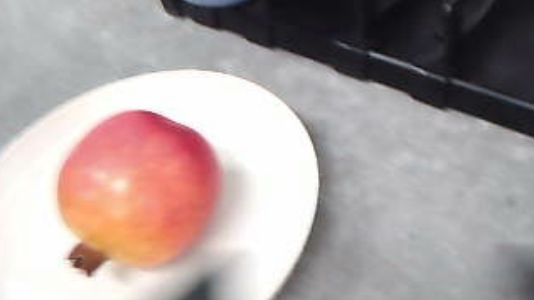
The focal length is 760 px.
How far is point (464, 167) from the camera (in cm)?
42.5
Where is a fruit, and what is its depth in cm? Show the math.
Pixel: (138, 181)
Opposite edges: (57, 199), (219, 178)
Size in the image = sqrt((219 - 57)^2 + (199 - 178)^2) = 163 px
Real size: about 7.8 cm
Distance from the camera = focal length * real size / size in the image = 760 * 7.8 / 163 = 36.4 cm
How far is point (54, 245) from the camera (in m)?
0.422
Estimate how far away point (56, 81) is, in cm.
52.9
